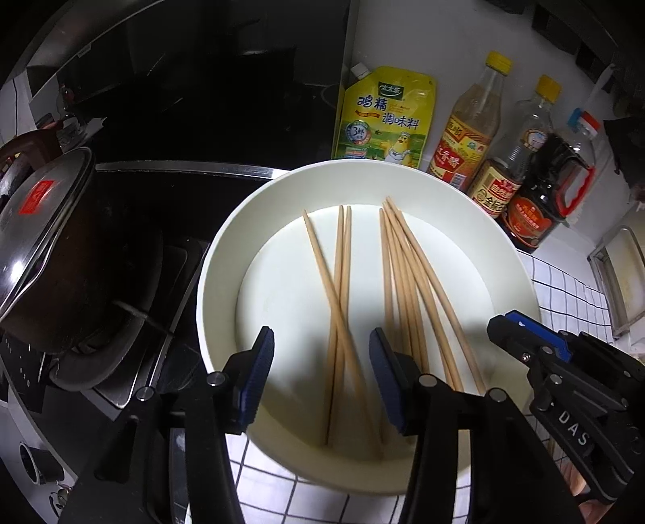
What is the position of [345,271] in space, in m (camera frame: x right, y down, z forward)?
(0.022, 0.001, 0.229)

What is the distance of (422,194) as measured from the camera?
9.90 inches

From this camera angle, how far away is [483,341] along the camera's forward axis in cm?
20.3

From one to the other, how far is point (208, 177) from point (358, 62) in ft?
0.900

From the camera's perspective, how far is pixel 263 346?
99 millimetres

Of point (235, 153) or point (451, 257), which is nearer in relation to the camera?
point (451, 257)

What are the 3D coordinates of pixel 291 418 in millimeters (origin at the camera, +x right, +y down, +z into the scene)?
(-23, 110, 160)

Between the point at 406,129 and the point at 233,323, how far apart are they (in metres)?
0.317

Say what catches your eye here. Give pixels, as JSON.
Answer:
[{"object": "lidded pot", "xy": [48, 242]}]

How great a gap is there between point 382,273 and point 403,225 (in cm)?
6.5

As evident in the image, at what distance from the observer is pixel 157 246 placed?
203mm

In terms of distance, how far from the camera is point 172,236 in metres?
0.263

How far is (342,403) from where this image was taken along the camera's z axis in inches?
6.68

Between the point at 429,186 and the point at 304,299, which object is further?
the point at 429,186

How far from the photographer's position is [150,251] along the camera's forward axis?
20.0 centimetres

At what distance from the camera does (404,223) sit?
0.848 ft

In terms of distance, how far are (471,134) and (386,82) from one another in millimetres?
131

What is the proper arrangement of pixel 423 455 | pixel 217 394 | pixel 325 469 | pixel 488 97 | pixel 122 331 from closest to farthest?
pixel 423 455
pixel 217 394
pixel 325 469
pixel 122 331
pixel 488 97
